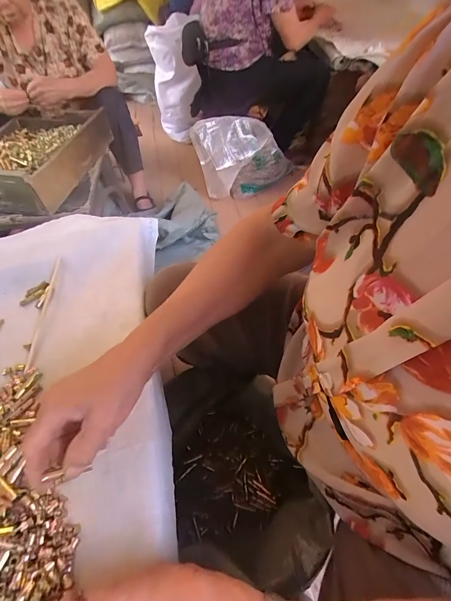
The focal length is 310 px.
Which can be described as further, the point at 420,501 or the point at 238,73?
the point at 238,73

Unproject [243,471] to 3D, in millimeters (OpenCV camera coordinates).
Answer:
(34, 327, 587)

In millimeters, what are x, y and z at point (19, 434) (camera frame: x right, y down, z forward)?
(-240, 155, 356)

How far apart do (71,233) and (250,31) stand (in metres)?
1.320

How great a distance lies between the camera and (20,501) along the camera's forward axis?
301 mm

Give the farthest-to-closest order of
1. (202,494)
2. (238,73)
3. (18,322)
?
(238,73) > (202,494) > (18,322)

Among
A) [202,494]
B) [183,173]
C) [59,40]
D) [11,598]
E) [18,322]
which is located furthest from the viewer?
[183,173]

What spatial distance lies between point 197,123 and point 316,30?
804 mm

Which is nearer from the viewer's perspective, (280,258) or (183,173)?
(280,258)

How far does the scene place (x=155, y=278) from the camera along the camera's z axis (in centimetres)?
44.2

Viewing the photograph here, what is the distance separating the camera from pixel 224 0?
1.234m

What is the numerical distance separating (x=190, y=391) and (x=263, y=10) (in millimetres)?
1536

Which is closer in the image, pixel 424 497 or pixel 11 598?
pixel 424 497

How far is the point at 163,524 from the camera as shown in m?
0.300

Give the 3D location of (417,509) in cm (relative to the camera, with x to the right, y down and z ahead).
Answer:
(12.2, 13.3, 19.5)

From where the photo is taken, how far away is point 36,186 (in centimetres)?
80.7

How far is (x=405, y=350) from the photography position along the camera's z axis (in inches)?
7.35

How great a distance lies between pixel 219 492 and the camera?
0.578 m

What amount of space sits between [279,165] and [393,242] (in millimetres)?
1375

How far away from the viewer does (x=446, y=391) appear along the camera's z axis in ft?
0.581

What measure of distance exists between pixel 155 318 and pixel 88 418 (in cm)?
10.5

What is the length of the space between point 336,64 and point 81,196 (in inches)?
50.00

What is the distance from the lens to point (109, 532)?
28.5 cm
